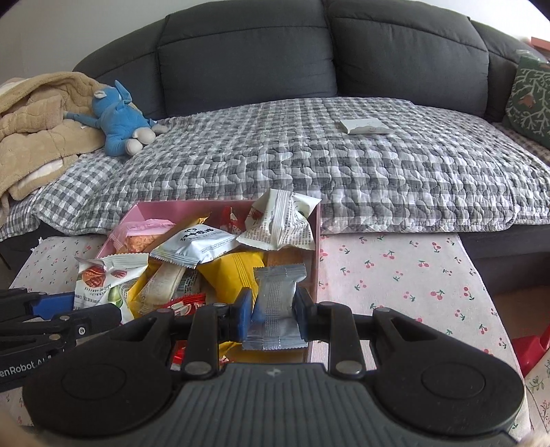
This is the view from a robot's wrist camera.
Q: More than 0.6 meters between the camera and the surface at column 466, row 248?
A: nope
Q: Looking at this photo, would you say the spot seen at column 282, row 220 is nearer to the camera than the silver packet seen at column 277, row 296?
A: nope
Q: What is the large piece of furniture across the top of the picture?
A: A grey sofa
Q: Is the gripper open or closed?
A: The gripper is open.
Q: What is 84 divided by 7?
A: 84 divided by 7 is 12.
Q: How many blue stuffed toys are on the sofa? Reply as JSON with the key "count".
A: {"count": 1}
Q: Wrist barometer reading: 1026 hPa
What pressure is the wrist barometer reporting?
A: The wrist barometer is reporting 1026 hPa.
